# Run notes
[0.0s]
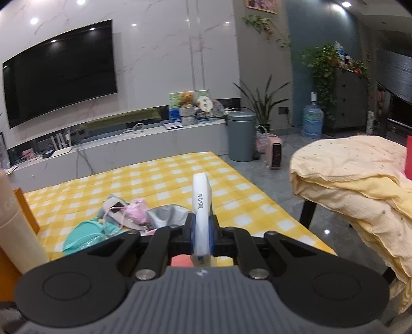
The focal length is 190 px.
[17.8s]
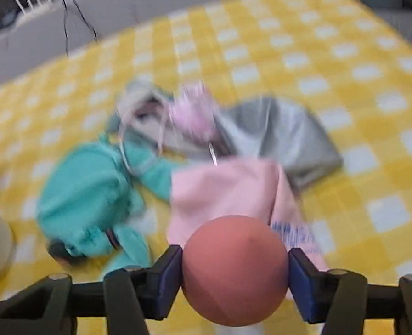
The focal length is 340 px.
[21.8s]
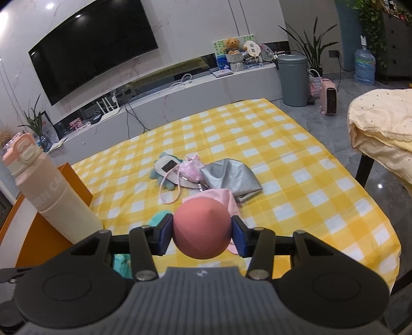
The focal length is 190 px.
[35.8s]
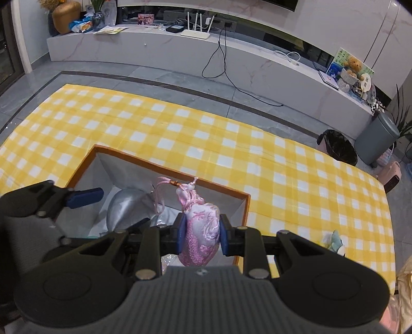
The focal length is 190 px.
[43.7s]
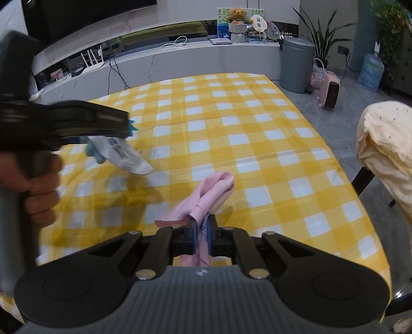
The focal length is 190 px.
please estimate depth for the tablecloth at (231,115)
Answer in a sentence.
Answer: Judging by eye, the tablecloth at (231,115) is 1 ft from the camera.
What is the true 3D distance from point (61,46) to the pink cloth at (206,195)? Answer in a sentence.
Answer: The estimated distance from the pink cloth at (206,195) to point (61,46) is 6 ft.
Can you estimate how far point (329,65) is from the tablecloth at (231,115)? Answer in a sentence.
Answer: From the tablecloth at (231,115) to point (329,65) it is 6 ft.
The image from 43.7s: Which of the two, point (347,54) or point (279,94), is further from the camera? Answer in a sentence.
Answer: Of point (347,54) and point (279,94), the one with the larger depth is point (347,54).
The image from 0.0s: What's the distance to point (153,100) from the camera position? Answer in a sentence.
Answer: The depth of point (153,100) is 5 ft.
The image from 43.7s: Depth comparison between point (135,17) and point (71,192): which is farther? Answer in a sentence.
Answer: Comparing point (71,192) and point (135,17), the more distant object is point (135,17).
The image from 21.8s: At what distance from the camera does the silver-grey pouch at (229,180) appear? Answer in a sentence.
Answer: Looking through the camera, the silver-grey pouch at (229,180) is about 1 ft away.
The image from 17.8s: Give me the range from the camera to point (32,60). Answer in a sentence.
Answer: Point (32,60) sits 5 ft from the camera.
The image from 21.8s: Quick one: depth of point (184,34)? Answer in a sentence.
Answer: In camera coordinates, point (184,34) has a depth of 4 ft.
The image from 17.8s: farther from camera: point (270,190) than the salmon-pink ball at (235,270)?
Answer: Yes.
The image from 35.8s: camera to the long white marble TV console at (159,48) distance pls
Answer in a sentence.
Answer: Measured from the camera, the long white marble TV console at (159,48) is 4 ft away.
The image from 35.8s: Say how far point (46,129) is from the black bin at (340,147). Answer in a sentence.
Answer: The direct distance between point (46,129) and the black bin at (340,147) works out to 4 ft.
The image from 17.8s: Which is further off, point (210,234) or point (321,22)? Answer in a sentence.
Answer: Of point (210,234) and point (321,22), the camera is farther from point (321,22).
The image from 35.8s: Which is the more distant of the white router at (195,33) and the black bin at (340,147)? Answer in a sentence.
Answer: Between the black bin at (340,147) and the white router at (195,33), the one that lies farther from the camera is the white router.
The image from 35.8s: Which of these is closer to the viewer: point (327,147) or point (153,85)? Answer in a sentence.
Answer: When point (327,147) and point (153,85) are compared by distance to the camera, the closer is point (327,147).
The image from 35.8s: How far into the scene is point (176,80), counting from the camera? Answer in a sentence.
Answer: The distance between the lens and point (176,80) is 4 ft.
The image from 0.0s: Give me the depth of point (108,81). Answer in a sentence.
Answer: The picture puts point (108,81) at a depth of 4 ft.
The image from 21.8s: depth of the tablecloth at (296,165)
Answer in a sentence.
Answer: The depth at the tablecloth at (296,165) is 1 ft.
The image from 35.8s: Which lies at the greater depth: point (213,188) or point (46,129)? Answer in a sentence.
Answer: Of point (213,188) and point (46,129), the one with the larger depth is point (46,129).
